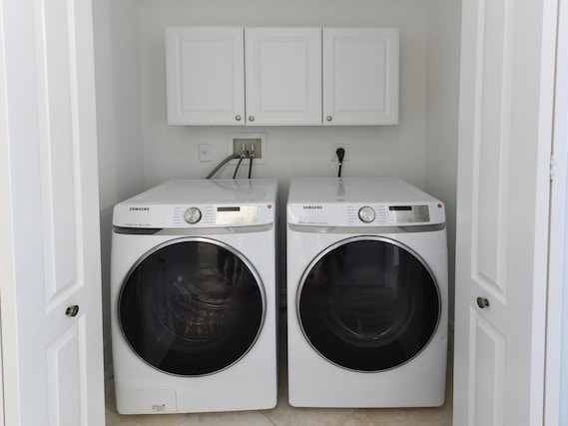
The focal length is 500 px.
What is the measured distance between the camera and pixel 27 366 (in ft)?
3.33

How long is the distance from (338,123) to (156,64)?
1047 millimetres

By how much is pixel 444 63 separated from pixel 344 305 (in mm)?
1336

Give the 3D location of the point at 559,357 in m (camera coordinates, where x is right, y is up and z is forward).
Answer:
(0.57, -0.30, 1.01)

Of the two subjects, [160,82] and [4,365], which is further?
[160,82]

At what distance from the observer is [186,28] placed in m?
2.37

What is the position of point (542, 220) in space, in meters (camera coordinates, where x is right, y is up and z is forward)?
(0.52, -0.02, 0.99)

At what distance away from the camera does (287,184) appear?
9.08 ft

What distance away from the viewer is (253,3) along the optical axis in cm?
265

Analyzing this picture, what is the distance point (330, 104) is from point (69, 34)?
1.43 meters

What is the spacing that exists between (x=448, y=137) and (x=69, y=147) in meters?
1.78

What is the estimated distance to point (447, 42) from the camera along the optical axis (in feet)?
7.83

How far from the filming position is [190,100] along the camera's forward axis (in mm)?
2419

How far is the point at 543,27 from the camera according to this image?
3.11 ft

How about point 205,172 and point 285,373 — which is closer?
point 285,373

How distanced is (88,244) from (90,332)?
0.24 metres

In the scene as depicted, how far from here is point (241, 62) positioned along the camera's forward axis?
240cm

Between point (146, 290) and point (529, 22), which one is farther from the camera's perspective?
point (146, 290)

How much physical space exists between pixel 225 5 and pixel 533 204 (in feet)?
7.02

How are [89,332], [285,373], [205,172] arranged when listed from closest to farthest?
[89,332], [285,373], [205,172]

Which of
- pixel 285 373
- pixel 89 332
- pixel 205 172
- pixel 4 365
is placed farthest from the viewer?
pixel 205 172

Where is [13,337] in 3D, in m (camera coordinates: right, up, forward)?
(-0.52, -0.24, 0.97)

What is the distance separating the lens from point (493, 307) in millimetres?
1207
